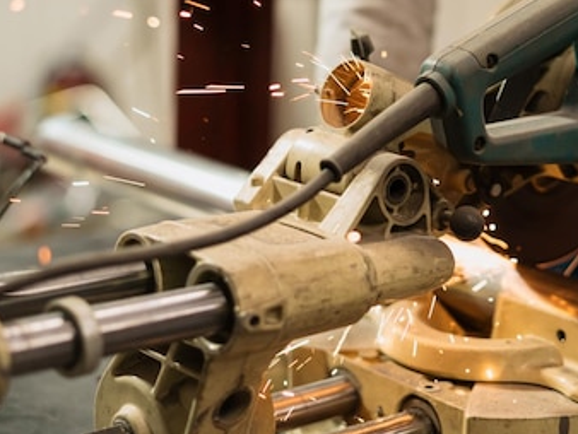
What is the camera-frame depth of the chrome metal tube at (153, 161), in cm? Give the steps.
Opposite edges: (35, 135), (235, 199)
Physical span across the view ≈ 39.1 cm
Span in the image = √((235 − 35)² + (199 − 135)²) = 210 px
Focal length ≈ 1170 px
Depth = focal length × physical span ÷ span in the image = 1170 × 39.1 ÷ 210 = 217.8 cm
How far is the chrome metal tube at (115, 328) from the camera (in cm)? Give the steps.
Opposite edges: (7, 350), (229, 309)
Physical span across the view ≈ 16.9 cm
Span in the image = √((229 − 7)² + (350 − 309)²) = 226 px
Depth = focal length × physical span ÷ span in the image = 1170 × 16.9 ÷ 226 = 87.5 cm
